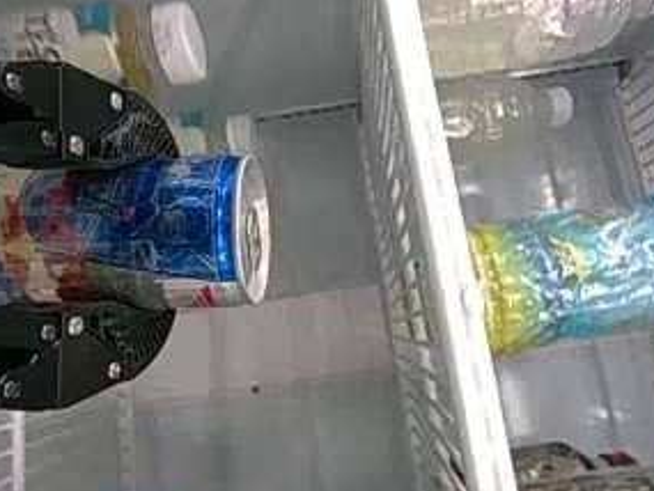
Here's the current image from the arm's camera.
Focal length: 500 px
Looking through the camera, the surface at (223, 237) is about 15.3 cm away.
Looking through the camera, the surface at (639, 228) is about 22.3 cm away.
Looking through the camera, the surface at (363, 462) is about 49.6 cm away.
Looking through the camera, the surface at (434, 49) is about 24.3 cm away.
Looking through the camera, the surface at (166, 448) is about 51.4 cm away.
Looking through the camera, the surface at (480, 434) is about 16.3 cm away.
